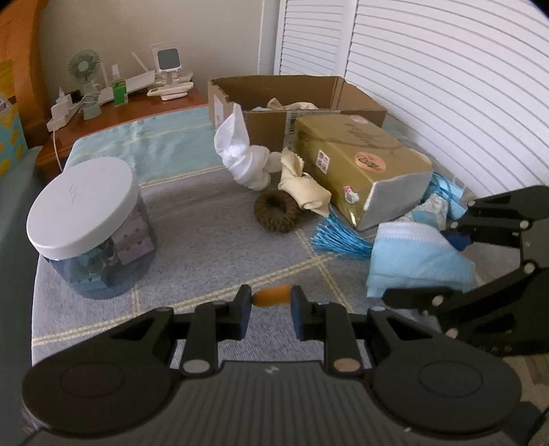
**please estimate depth for the brown scrunchie
I need it in inches. A rough figure will do.**
about 8 inches

**How far would I have to move to get from the brown scrunchie @ (283, 219) to the white lid @ (86, 203) in a straight line, in inches? A rough figure will do.**
about 6 inches

**What depth would a depth sensor at the camera report for the white lid @ (86, 203), in inches? A rough figure will do.**
about 5 inches

**farther from camera: the cardboard box @ (376, 178) or the nightstand?**
the nightstand

